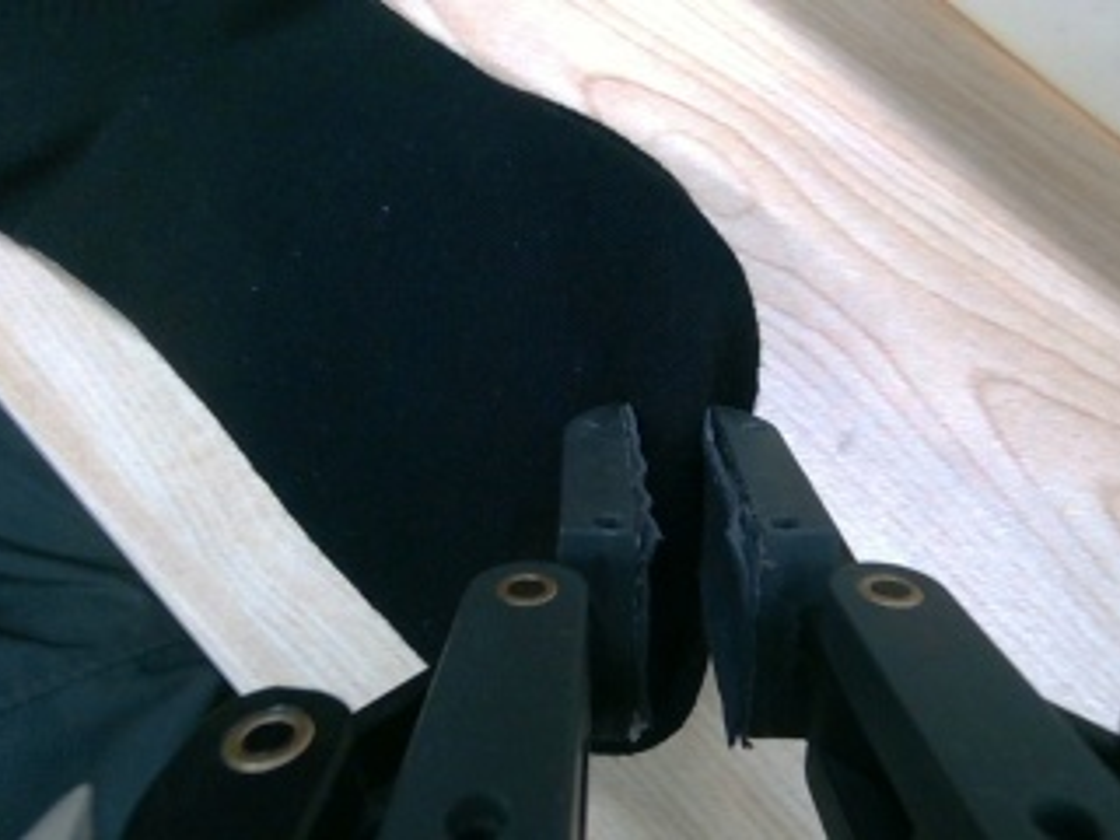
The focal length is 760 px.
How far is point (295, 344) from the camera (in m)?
0.132
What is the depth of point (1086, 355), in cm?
13.7
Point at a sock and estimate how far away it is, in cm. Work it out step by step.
Location: (414, 271)
Edge pixels: (245, 451), (573, 115)
Span in pixels = sqrt((573 - 245)^2 + (451 - 115)^2) = 470 px
Real span: about 8.5 cm
Depth = focal length * real span / span in pixels = 760 * 8.5 / 470 = 13.7 cm
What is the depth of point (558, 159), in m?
0.128
